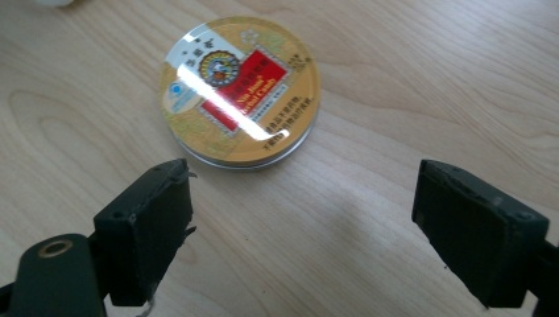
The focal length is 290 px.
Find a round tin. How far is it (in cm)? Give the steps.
Location: (239, 87)
Edge pixels: (161, 93), (319, 93)
Size in the image = 319 - 161 = 158 px
True size ~ 6.7 cm
Distance from the camera = focal length * true size / size in the image = 290 * 6.7 / 158 = 12.3 cm
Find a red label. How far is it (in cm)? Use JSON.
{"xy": [261, 73], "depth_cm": 12.3}
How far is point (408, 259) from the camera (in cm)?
12.8
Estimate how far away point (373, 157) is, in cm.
14.0
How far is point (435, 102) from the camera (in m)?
0.148
